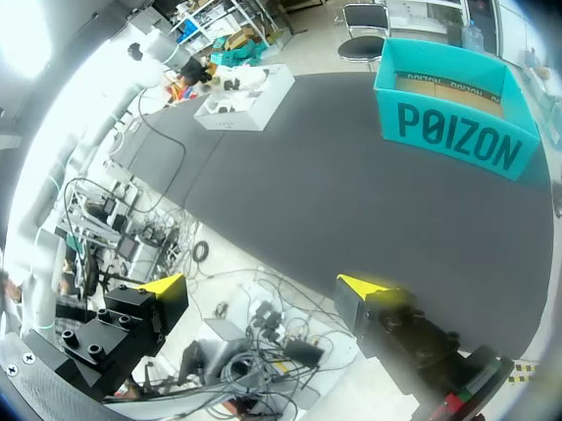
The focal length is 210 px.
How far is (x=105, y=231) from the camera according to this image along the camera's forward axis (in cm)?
157.5

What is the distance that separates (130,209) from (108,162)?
121.7 centimetres

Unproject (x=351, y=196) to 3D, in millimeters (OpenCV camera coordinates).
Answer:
(161, -30, 452)

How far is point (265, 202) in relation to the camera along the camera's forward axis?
0.559 metres

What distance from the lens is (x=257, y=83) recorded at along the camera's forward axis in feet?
2.236

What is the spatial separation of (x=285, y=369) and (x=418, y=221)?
1015 mm

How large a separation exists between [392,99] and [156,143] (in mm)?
1448

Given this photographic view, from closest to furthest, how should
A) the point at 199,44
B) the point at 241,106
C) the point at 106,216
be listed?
the point at 241,106 → the point at 106,216 → the point at 199,44

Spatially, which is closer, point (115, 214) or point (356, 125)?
point (356, 125)

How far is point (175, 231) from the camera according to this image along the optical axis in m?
1.914

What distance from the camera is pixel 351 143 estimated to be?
50.2 centimetres

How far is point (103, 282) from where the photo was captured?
7.419 feet

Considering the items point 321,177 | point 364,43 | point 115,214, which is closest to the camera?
point 321,177

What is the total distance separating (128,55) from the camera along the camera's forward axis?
2559 millimetres

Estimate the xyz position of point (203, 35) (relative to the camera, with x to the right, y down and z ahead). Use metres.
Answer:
(-1.568, -3.742, 3.019)

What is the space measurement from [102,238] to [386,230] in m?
2.583

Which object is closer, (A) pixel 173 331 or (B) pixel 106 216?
(A) pixel 173 331

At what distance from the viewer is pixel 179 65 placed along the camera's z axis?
55.2cm

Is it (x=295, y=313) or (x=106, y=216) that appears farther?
(x=106, y=216)

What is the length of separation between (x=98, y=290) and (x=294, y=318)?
3.741 metres

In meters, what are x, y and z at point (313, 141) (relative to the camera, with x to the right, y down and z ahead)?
(0.094, -0.194, 0.564)

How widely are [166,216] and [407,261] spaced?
2.309 m

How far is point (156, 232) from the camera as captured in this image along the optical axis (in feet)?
6.518
